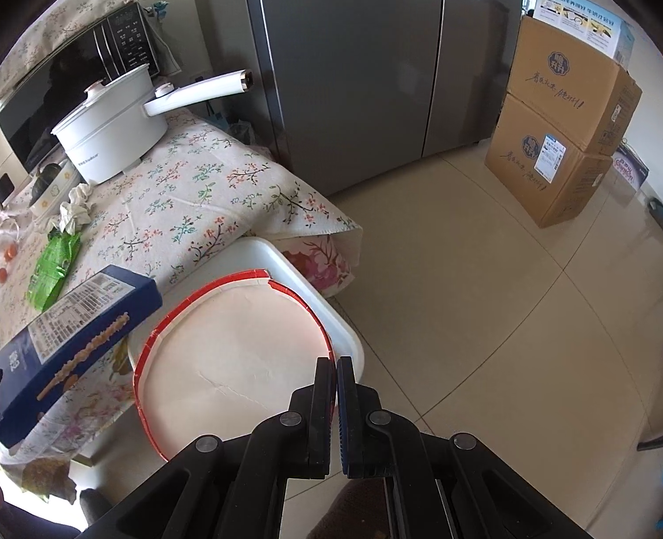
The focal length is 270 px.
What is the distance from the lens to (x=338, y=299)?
22.15 inches

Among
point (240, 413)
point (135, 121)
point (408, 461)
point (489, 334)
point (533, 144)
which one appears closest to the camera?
point (408, 461)

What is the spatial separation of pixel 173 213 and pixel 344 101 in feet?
1.287

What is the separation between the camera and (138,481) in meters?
0.346

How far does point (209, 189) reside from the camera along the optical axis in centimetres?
31.2

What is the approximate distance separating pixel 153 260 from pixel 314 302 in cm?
18.6

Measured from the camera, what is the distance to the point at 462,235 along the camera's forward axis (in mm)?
641

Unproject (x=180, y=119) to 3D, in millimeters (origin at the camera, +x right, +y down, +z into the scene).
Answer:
(-344, -354, 484)

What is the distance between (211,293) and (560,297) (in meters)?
0.778

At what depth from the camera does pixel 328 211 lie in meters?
0.332

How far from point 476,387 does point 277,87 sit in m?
0.667

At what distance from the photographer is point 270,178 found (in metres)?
0.307

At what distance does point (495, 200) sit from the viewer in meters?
0.714

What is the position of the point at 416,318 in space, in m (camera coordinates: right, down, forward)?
(0.174, 0.098, 0.531)

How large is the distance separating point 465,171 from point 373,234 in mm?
446

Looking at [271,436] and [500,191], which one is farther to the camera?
[500,191]

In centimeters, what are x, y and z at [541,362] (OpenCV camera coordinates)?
(47.5, 19.7, 45.1)

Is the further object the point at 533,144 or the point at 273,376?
the point at 533,144

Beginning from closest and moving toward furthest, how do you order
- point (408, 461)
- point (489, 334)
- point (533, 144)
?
point (408, 461) → point (489, 334) → point (533, 144)

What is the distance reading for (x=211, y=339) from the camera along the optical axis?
0.453ft

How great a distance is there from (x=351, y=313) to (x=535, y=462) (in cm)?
53.6

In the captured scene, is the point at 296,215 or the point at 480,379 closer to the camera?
the point at 296,215

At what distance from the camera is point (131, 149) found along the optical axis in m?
0.367
